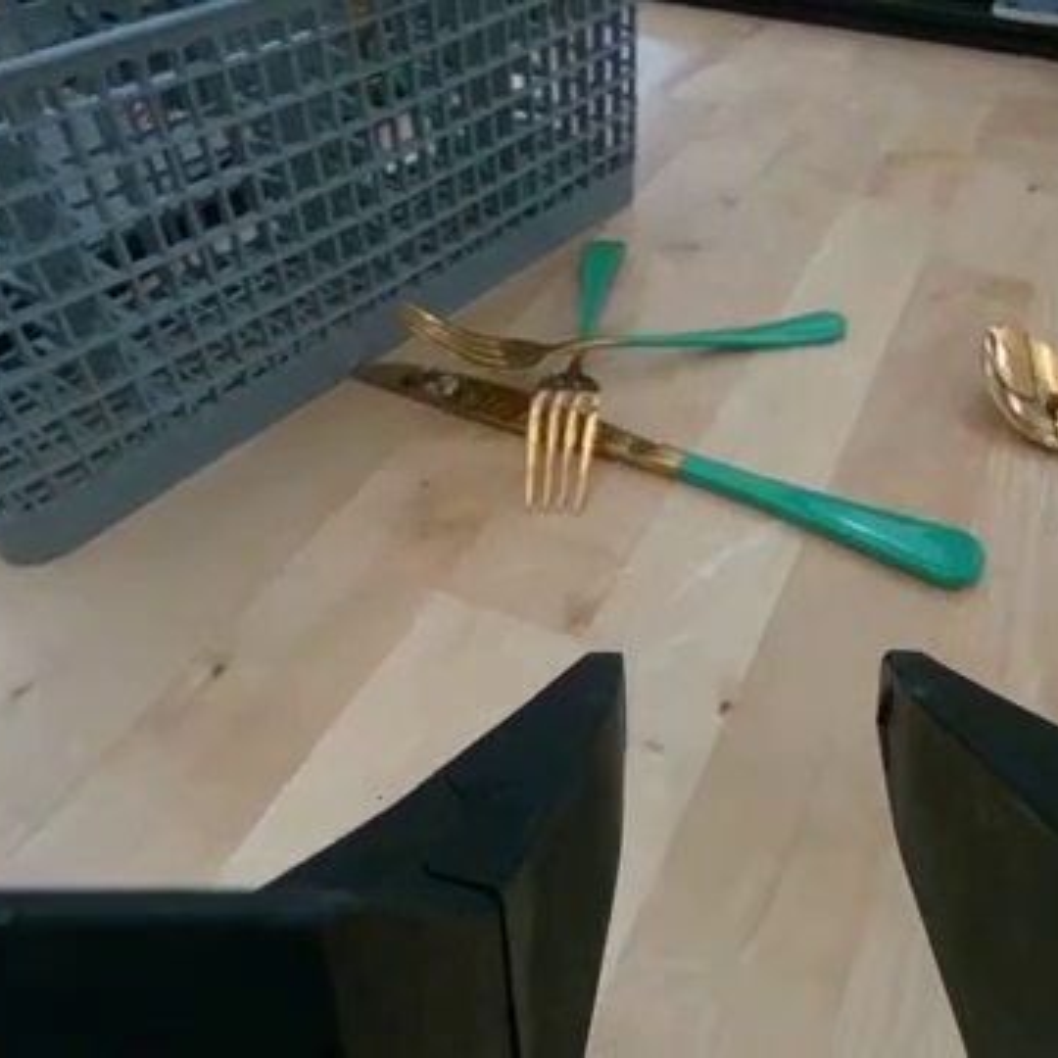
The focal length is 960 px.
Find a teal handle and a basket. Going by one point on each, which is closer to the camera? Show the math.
Teal handle: pixel (930, 548), depth ≈ 28.3 cm
Basket: pixel (98, 207), depth ≈ 25.6 cm
Comparison: 25.6 < 28.3
Closer to the camera: basket
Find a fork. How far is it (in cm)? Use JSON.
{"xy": [504, 354], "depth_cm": 34.0}
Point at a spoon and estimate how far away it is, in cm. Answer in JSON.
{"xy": [1038, 398], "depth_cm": 32.6}
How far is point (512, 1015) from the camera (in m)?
0.060
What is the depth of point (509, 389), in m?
0.339
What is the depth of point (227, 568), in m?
0.283
